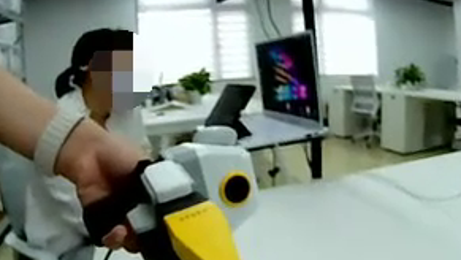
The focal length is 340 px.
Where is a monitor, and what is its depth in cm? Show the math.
Position in the image: (289, 70)
Opposite edges: (284, 38), (292, 114)
Apparent span = √((292 − 284)² + (114 − 38)²) = 76 px
True span ≈ 21.8 cm
Depth = focal length × true span / apparent span = 340 × 21.8 / 76 = 97.5 cm
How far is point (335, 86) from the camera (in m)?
4.717
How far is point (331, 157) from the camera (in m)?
3.679
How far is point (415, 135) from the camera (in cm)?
359.8
